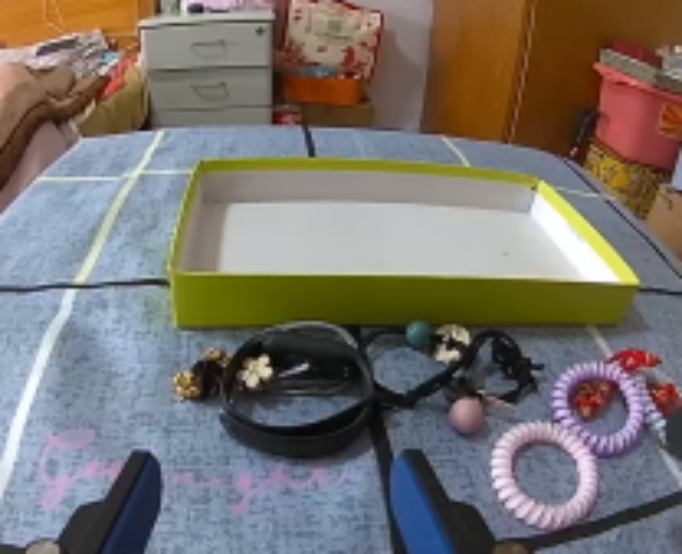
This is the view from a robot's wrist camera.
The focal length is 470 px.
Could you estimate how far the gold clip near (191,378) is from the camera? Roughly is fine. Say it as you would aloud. Nineteen centimetres.
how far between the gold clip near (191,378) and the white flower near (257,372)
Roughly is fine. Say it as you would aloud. Three centimetres.
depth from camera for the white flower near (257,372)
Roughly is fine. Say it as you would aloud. Nineteen centimetres.
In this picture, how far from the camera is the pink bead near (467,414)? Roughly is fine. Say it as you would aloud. Nineteen centimetres.
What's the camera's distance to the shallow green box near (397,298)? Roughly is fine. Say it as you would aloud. Twenty-three centimetres.
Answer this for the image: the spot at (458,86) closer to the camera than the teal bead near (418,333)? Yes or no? No.
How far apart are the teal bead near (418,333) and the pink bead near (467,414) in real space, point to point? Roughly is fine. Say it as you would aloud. Five centimetres.
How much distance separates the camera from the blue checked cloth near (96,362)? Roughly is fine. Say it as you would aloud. Twenty centimetres.
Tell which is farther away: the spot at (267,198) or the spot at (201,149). The spot at (201,149).
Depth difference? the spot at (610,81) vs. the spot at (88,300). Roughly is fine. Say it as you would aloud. Seventy-four centimetres.
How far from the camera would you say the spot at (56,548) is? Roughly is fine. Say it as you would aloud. Six centimetres.
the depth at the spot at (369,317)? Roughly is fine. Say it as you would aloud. Twenty-four centimetres.
